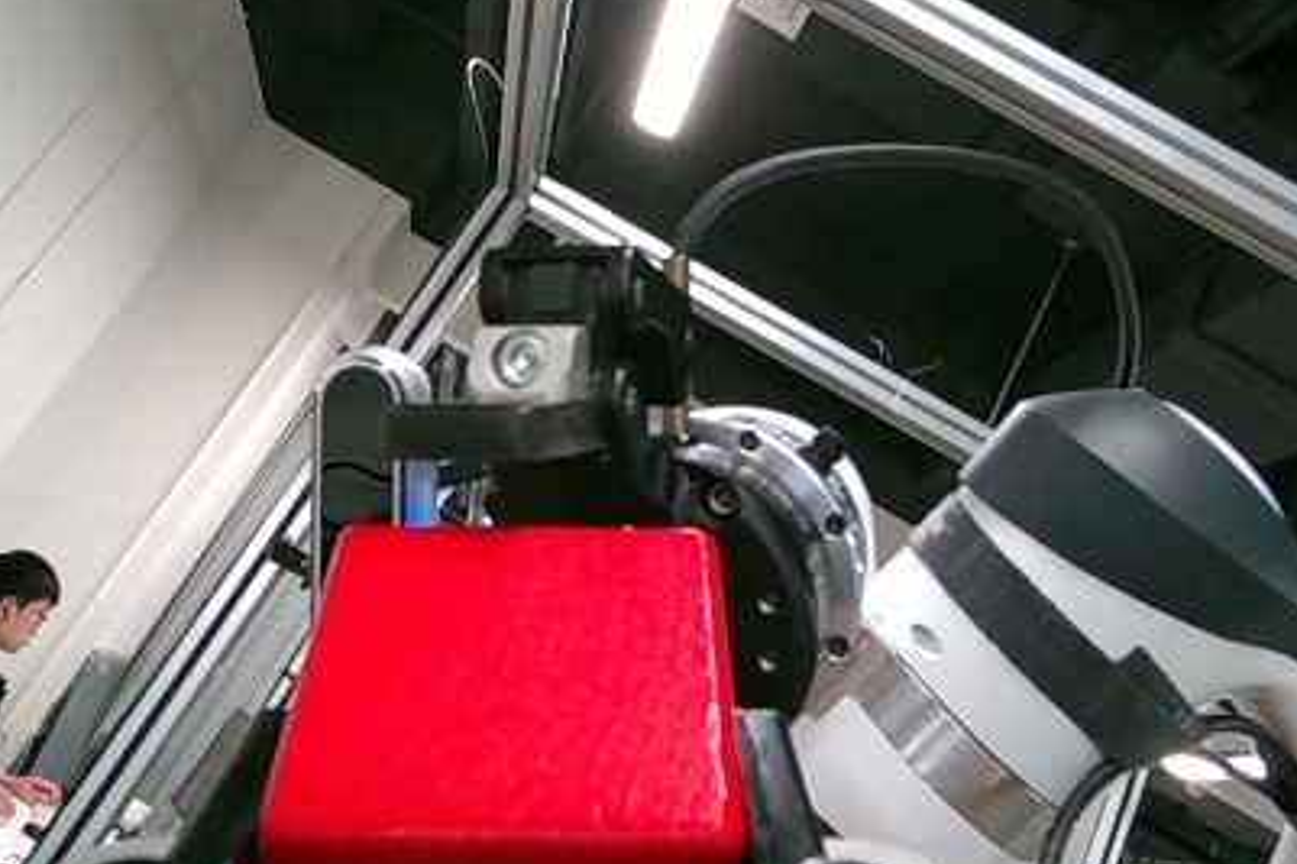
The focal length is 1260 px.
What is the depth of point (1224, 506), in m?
0.418
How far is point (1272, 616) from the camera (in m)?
0.415
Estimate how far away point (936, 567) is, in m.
0.429
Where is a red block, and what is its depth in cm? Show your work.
Pixel: (502, 813)
Endpoints: (270, 796), (742, 796)
Span in pixels = 742 - 270 = 472 px
Real span ~ 4.5 cm
Depth = focal length * real span / span in pixels = 1260 * 4.5 / 472 = 12.0 cm
